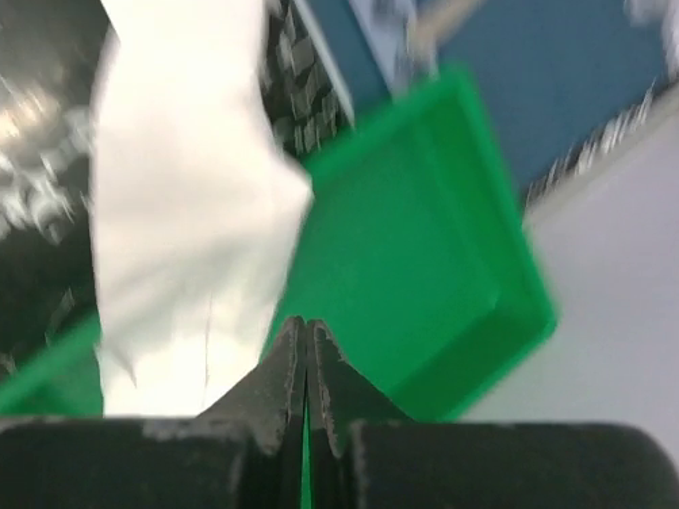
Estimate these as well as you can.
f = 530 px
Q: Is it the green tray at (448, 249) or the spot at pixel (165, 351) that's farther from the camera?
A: The more distant is the green tray at (448, 249).
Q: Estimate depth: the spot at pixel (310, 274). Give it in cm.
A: The camera is 41.0 cm from the spot at pixel (310, 274).
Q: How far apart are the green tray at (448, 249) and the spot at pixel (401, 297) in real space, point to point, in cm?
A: That's roughly 5.8 cm.
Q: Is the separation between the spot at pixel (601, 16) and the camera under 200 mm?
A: no
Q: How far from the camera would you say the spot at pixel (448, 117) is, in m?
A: Roughly 0.378 m.
